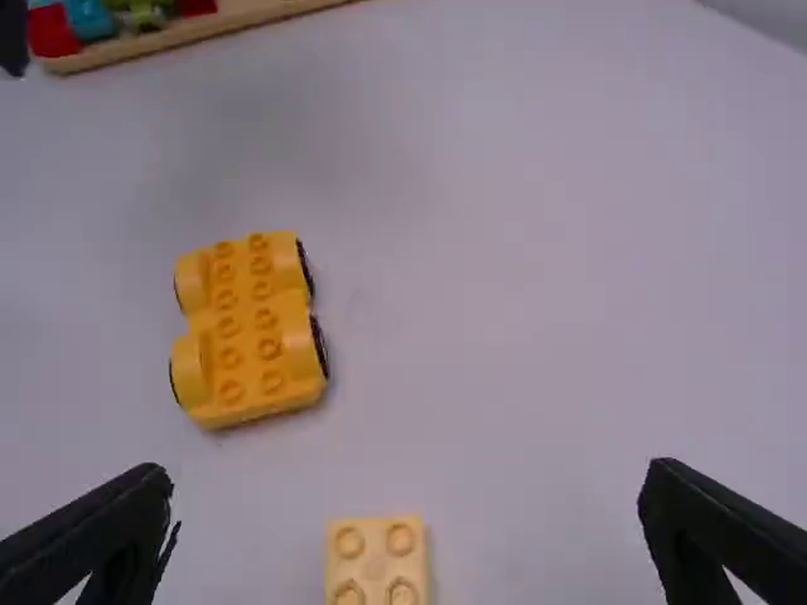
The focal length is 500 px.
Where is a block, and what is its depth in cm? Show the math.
Position in the image: (376, 562)
Opposite edges: (325, 560), (430, 560)
Apparent size = 430 - 325 = 105 px
Physical size ~ 3.3 cm
Distance from the camera = focal length * physical size / apparent size = 500 * 3.3 / 105 = 15.7 cm
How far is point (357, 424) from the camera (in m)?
0.202
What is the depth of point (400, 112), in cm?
34.0
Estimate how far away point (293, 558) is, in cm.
17.3
